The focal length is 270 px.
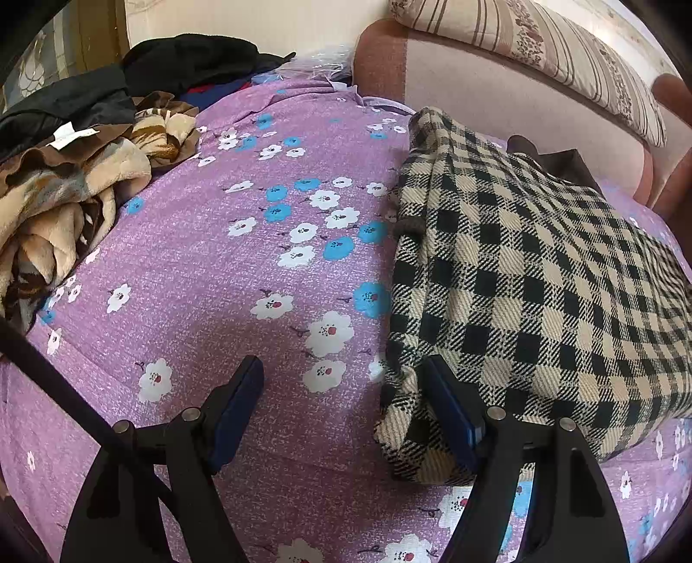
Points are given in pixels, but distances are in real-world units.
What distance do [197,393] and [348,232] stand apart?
14.1 centimetres

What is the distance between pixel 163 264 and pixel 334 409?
0.155 m

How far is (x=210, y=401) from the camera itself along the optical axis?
0.075 m

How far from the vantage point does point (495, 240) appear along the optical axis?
11.3cm

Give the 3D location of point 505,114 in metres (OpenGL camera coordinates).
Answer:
(0.301, 0.324, -0.346)

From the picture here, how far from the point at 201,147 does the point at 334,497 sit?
0.375m

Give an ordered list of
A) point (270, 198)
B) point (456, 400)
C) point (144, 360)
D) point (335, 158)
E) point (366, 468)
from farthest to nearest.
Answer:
point (335, 158) → point (270, 198) → point (144, 360) → point (366, 468) → point (456, 400)

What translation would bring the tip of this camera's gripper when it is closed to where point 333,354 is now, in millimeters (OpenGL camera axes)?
(-5, 2, 0)

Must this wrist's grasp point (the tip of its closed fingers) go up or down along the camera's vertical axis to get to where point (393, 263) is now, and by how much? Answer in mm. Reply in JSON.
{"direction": "up", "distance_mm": 51}

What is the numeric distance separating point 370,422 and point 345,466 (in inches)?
0.93

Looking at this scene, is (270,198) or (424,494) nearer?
(424,494)

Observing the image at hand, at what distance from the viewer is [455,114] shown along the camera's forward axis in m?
0.380

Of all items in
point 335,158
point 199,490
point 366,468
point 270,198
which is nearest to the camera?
point 199,490

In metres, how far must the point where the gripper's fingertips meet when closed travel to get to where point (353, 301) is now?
0.034

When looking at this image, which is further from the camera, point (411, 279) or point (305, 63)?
point (305, 63)

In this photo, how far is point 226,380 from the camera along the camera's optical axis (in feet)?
0.387

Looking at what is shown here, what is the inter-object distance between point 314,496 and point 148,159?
0.355 m

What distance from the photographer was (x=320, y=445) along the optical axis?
10.3 cm

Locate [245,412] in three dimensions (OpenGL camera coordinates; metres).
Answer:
(-0.037, -0.046, -0.086)

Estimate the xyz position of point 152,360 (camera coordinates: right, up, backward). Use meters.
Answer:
(-0.109, -0.041, -0.118)

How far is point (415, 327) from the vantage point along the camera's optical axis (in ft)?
0.376

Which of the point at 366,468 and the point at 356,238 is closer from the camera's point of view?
the point at 366,468

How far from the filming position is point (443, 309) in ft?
0.369

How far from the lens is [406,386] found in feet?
0.330

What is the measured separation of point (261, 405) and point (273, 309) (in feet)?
0.179

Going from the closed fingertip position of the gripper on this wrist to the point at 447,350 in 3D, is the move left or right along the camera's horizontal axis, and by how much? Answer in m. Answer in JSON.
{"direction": "right", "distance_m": 0.045}

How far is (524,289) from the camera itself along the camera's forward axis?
0.099 metres
